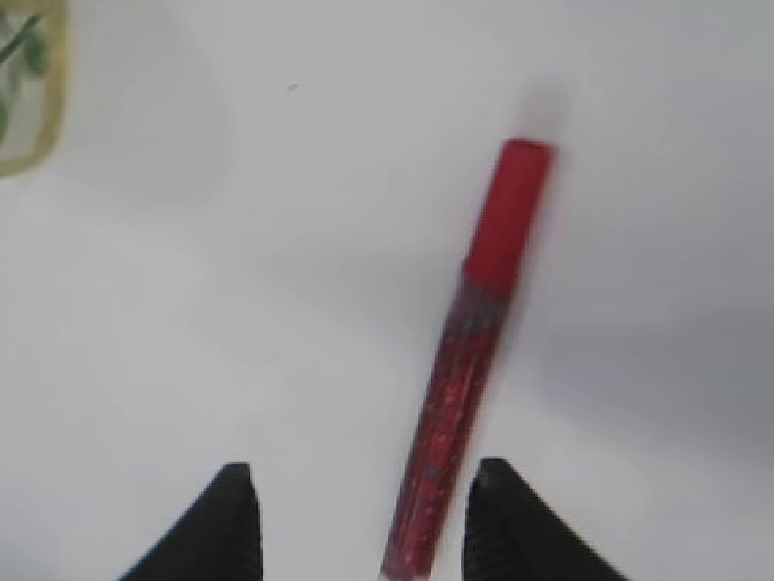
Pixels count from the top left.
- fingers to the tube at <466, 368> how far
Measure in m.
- about 0.075 m
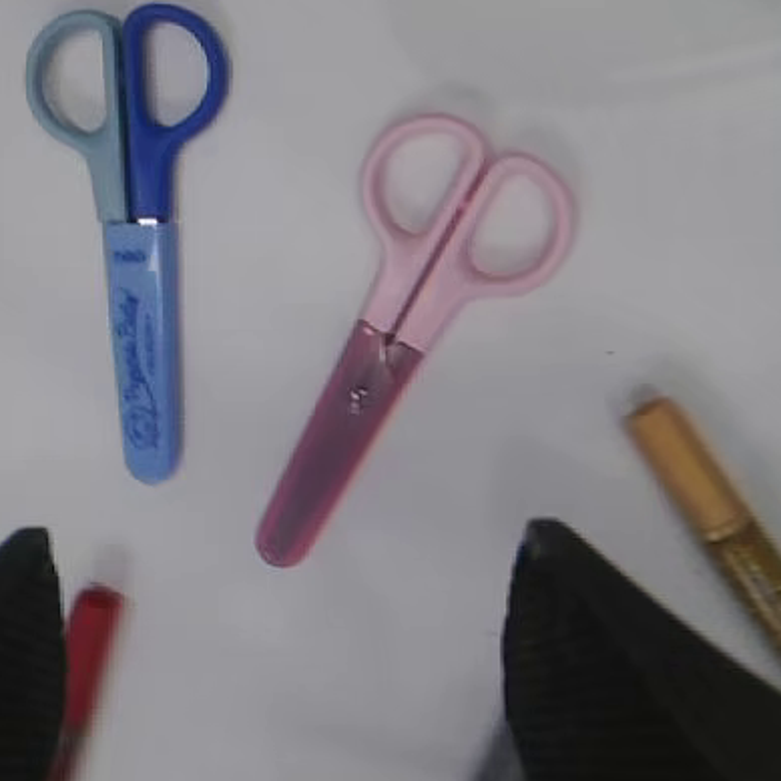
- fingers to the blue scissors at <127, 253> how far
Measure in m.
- about 0.150 m
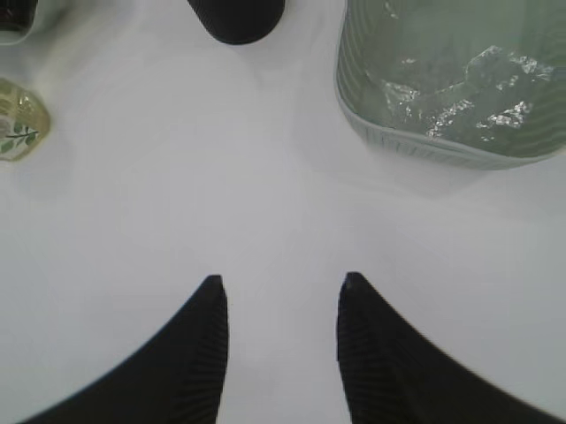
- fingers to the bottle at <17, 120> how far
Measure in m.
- about 0.341 m
